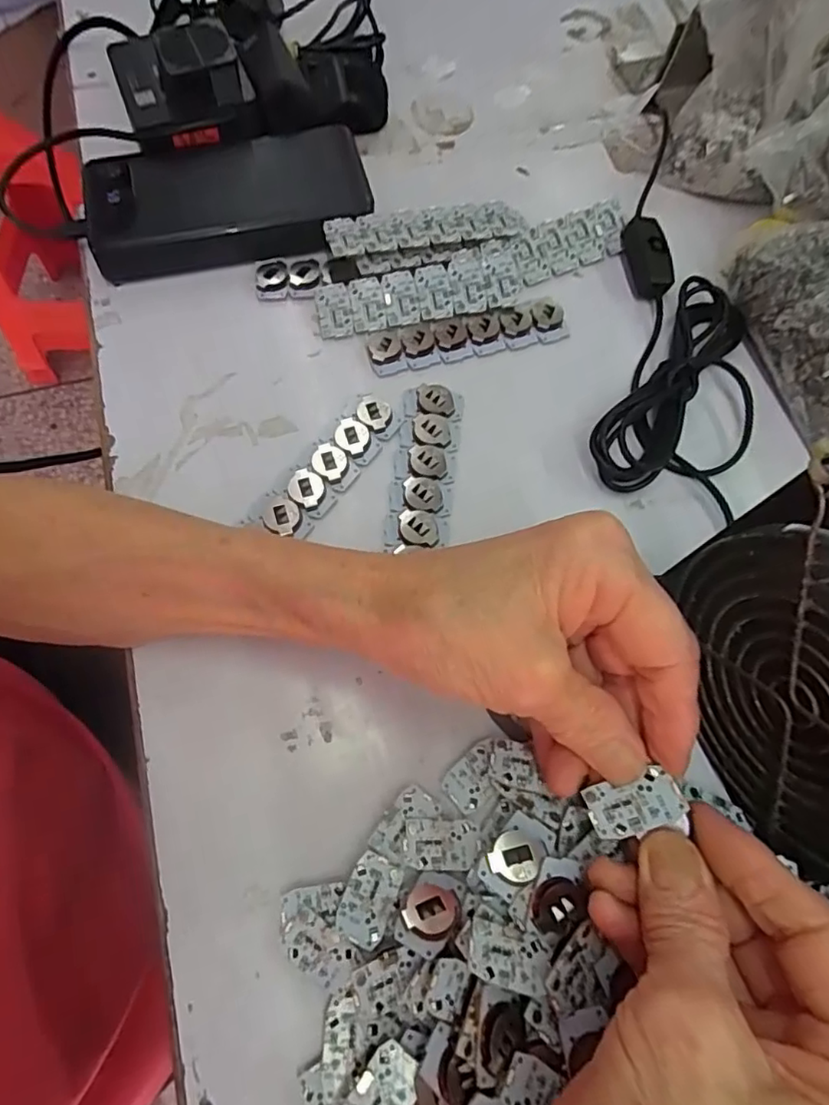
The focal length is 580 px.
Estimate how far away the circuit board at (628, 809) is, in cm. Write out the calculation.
Edge pixels: (584, 804), (688, 804)
Real size: about 3.4 cm
Apparent size = 688 - 584 = 104 px
Depth = focal length * real size / apparent size = 580 * 3.4 / 104 = 19.0 cm
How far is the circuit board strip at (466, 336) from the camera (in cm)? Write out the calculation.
Edge pixels: (369, 359), (564, 317)
Real size: about 10.6 cm
Apparent size = sqrt((564 - 369)^2 + (359 - 317)^2) = 199 px
Depth = focal length * real size / apparent size = 580 * 10.6 / 199 = 30.9 cm
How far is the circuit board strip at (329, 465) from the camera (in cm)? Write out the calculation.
Edge pixels: (391, 406), (270, 531)
Real size: about 8.4 cm
Apparent size = sqrt((391 - 270)^2 + (531 - 406)^2) = 174 px
Depth = focal length * real size / apparent size = 580 * 8.4 / 174 = 28.0 cm
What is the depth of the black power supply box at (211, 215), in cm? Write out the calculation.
Edge pixels: (85, 226), (369, 185)
Real size: about 16.2 cm
Apparent size = sqrt((369 - 85)^2 + (226 - 185)^2) = 287 px
Depth = focal length * real size / apparent size = 580 * 16.2 / 287 = 32.7 cm
